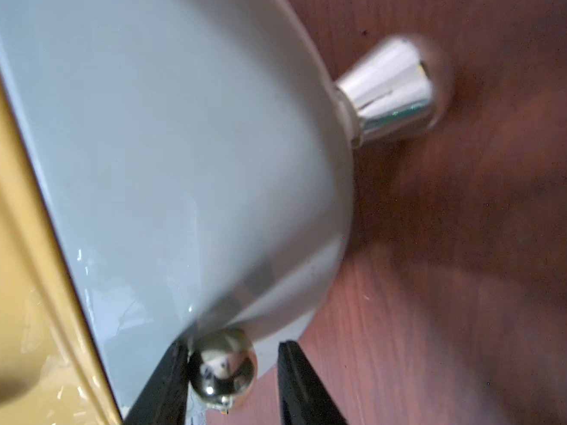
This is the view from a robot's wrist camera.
Am I right that the spot at pixel (155, 231) is closer to the camera than the spot at pixel (344, 8), or not? Format: JSON
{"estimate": true}
Could you estimate how far the grey-green drawer at (171, 143) is from the camera, in cm? Format: JSON
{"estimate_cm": 5.3}
I want to know how far the spot at pixel (557, 70) is from the camera. Measure in cm. Format: JSON
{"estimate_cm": 6.4}
Is the spot at pixel (24, 220) farther from the camera than the spot at pixel (373, 14), or is it the other way around? Format: JSON
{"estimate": "spot at pixel (373, 14)"}
